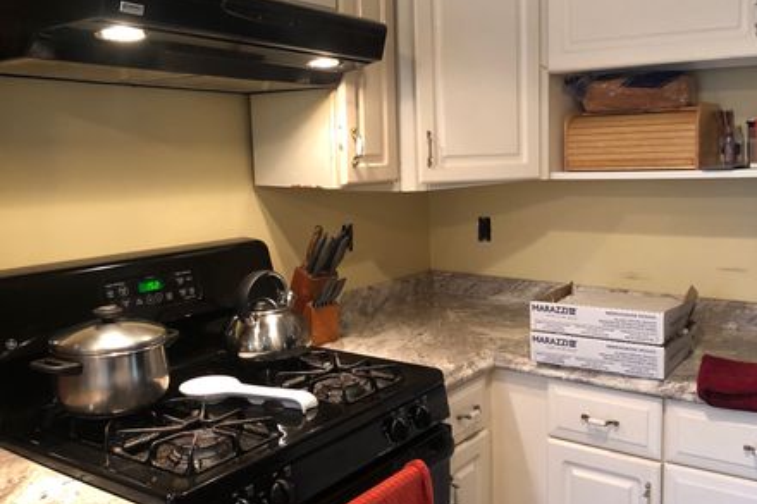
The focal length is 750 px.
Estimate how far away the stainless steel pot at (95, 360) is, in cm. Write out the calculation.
Edges: (31, 363), (168, 363)
Real size ≈ 24.3 cm
Size in the image = 168 − 31 = 137 px
Distance = focal length × real size / size in the image = 750 × 24.3 / 137 = 133.0 cm
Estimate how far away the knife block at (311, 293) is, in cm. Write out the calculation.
Edges: (314, 275), (299, 314)
Real size ≈ 11.2 cm
Size in the image = √((314 − 299)² + (314 − 275)²) = 42 px
Distance = focal length × real size / size in the image = 750 × 11.2 / 42 = 200.0 cm
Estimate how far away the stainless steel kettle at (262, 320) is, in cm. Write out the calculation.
Edges: (266, 269), (266, 360)
Real size ≈ 20.1 cm
Size in the image = 360 − 269 = 91 px
Distance = focal length × real size / size in the image = 750 × 20.1 / 91 = 165.7 cm
